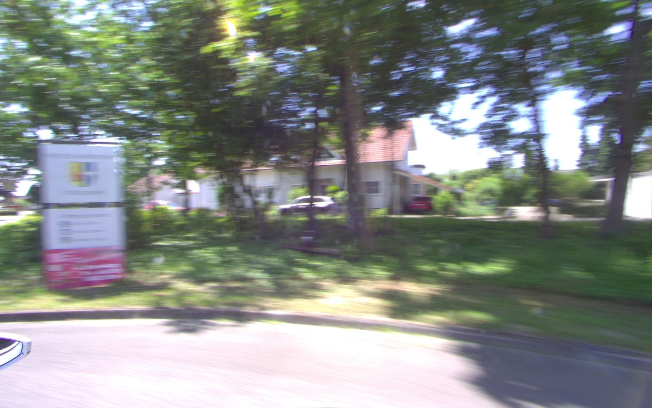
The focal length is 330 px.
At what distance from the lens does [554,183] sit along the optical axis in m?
8.36

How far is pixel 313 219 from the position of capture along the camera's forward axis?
10.3 metres

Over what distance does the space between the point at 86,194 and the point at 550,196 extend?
10.2 m

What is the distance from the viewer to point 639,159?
24.5ft

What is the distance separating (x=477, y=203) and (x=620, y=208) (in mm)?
20940

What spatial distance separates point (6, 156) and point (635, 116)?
55.3 feet

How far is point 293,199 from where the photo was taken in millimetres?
27720

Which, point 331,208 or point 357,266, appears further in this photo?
point 331,208

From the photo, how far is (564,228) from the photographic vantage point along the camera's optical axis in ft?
34.6

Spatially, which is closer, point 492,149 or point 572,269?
point 572,269

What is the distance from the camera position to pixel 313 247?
812 centimetres

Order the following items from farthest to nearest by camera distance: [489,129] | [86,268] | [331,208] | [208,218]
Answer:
[331,208] > [208,218] > [489,129] > [86,268]

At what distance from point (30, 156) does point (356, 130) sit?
8.32 m

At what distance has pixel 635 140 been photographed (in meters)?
7.63

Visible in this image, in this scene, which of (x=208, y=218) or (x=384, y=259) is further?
(x=208, y=218)

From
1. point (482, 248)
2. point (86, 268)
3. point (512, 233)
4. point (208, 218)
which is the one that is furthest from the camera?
point (208, 218)

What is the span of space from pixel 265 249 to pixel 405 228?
5.63 m

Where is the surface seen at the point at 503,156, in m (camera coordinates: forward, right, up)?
(12.62, 6.69, 1.95)

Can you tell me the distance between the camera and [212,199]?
35.2 m

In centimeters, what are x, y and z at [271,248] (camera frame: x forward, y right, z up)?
(913, -150, -100)

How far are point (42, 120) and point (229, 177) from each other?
876cm

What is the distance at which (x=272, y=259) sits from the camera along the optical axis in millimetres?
7462

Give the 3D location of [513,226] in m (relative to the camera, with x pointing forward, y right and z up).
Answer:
(11.49, 6.44, -0.54)
